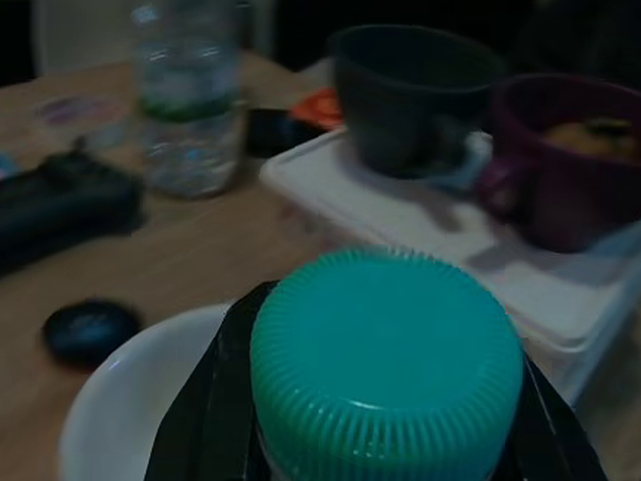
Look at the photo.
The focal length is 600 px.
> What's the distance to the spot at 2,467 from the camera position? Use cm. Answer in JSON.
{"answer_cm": 31.9}
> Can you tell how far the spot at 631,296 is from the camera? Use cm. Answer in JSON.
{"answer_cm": 35.8}
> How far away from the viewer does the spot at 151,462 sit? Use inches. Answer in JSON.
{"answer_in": 2.5}
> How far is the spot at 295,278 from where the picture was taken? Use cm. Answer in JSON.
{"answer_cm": 7.0}
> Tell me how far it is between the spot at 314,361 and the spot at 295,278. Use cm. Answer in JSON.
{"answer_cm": 1.3}
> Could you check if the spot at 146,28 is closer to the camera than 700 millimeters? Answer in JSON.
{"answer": true}
